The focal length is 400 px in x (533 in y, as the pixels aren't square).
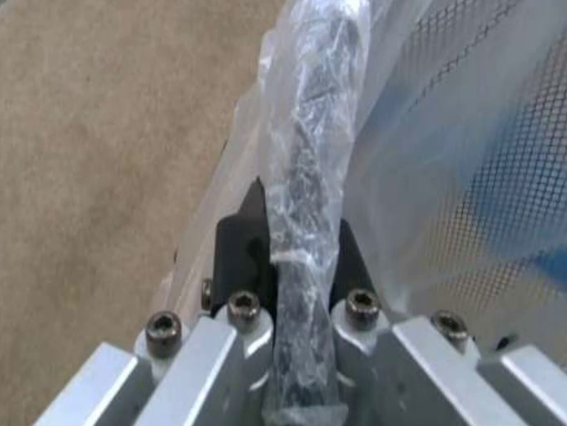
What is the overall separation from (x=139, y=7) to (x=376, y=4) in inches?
22.81

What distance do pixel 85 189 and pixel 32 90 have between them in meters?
0.143

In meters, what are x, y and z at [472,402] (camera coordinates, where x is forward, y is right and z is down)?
(0.073, 0.033, 0.025)

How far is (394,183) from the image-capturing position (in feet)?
0.712

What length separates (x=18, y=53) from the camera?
0.514 meters

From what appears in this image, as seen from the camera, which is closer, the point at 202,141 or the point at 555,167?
the point at 555,167

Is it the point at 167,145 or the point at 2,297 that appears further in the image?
the point at 167,145

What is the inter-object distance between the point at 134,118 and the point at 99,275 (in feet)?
0.575

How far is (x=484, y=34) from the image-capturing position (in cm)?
16.7

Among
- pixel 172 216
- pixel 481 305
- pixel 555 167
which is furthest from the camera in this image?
pixel 172 216

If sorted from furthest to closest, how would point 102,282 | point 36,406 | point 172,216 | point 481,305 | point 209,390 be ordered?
1. point 172,216
2. point 102,282
3. point 36,406
4. point 481,305
5. point 209,390

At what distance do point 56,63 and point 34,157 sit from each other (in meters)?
0.121

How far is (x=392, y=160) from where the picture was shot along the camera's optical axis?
20.7 centimetres

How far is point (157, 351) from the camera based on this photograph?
91 millimetres

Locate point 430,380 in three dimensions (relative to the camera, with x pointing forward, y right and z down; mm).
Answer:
(78, 27, 24)

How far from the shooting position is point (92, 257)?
43.4 centimetres

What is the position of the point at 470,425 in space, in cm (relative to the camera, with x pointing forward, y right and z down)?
(6.9, 3.1, 2.6)

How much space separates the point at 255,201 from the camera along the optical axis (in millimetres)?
125

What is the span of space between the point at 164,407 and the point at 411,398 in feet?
0.161

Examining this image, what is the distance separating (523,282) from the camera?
8.99 inches

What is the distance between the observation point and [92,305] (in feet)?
1.362
